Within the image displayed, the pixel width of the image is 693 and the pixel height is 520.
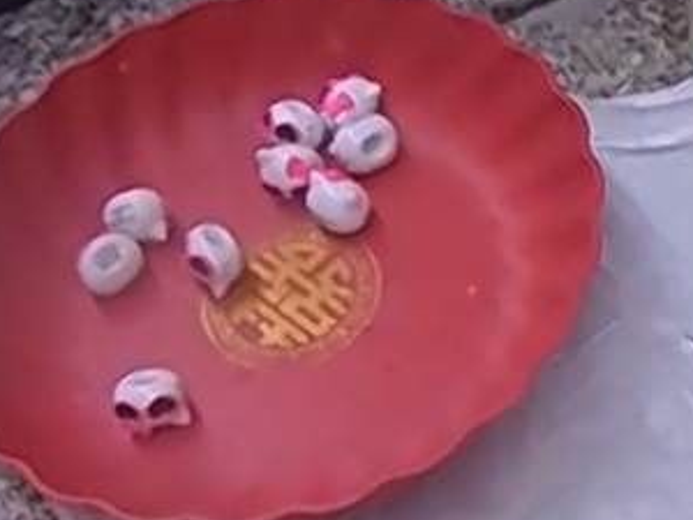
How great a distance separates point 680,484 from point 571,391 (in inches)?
2.12

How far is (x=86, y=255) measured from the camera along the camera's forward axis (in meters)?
0.550

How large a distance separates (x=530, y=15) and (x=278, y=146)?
0.460ft

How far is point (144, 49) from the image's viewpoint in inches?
23.12

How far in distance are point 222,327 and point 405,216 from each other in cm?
8.9

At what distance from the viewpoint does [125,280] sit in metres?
0.557

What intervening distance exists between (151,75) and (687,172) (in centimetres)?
22.8

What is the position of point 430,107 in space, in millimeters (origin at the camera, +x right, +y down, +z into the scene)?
(35, -63, 567)

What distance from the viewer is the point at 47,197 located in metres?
0.564

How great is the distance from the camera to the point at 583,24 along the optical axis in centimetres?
60.9

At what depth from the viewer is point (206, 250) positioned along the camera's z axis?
0.540 m

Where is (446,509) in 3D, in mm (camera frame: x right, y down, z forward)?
(35, 88, 476)

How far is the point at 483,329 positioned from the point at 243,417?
9.6 centimetres

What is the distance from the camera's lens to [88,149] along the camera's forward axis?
57.2 cm

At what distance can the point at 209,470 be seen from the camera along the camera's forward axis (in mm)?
509

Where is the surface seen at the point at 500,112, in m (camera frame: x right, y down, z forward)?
(0.062, -0.059, 0.546)

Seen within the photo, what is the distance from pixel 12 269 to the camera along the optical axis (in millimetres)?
548
